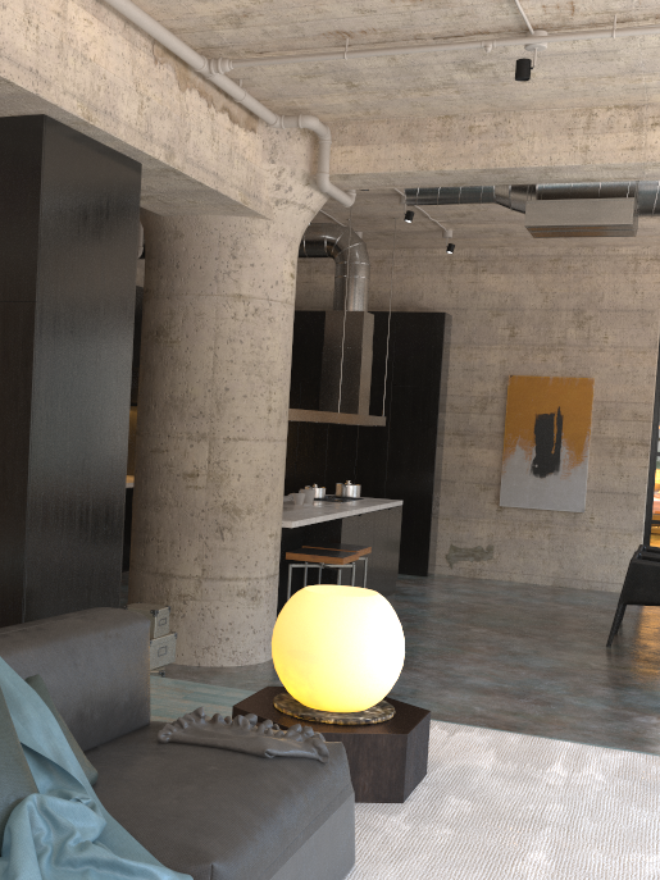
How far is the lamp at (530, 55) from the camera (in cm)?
558.8
